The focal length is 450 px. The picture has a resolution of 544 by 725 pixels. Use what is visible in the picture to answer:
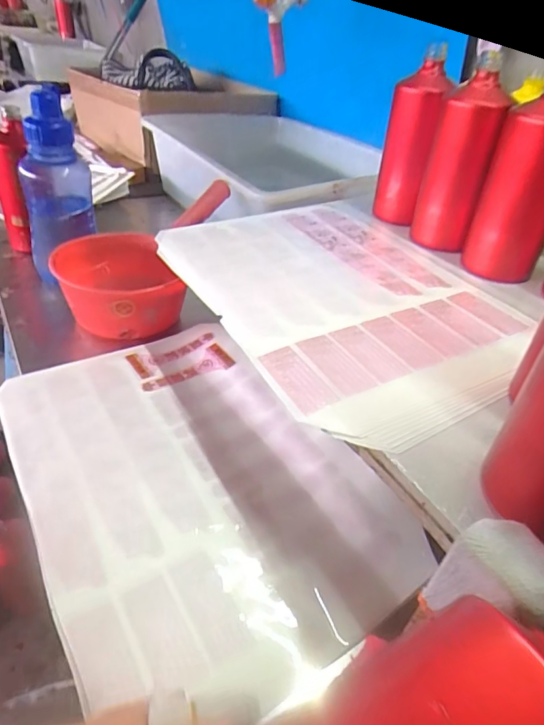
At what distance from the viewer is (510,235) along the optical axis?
0.510m

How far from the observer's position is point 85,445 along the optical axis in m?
0.430

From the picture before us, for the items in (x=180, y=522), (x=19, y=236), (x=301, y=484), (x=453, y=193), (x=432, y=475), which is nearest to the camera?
(x=432, y=475)

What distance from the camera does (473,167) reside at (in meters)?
0.512

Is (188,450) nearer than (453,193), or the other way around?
(188,450)

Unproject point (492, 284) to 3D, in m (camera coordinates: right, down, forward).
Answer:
(0.267, -0.094, 0.550)

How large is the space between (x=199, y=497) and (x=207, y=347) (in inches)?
8.63

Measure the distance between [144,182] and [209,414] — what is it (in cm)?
82.6

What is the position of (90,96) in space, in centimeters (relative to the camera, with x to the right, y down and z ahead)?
(-50.3, -73.6, 125.7)

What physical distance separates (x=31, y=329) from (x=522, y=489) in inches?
22.61

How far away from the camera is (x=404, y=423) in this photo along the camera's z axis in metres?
0.337

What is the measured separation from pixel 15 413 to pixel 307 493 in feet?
0.982

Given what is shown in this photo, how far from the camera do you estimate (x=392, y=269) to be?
1.759ft

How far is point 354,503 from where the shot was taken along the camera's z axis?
0.397m

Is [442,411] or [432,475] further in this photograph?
[442,411]

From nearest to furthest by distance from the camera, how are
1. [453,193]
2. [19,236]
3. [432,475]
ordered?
[432,475], [453,193], [19,236]

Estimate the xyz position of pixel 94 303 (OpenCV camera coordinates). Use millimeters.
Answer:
(-208, -69, 534)

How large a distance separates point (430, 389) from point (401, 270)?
0.216 metres

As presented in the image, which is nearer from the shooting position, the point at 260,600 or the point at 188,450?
the point at 260,600

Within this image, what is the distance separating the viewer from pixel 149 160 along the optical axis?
3.607 ft

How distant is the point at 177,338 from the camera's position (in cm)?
59.0

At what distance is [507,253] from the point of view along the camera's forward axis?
0.523 meters

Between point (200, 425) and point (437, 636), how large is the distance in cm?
32.0
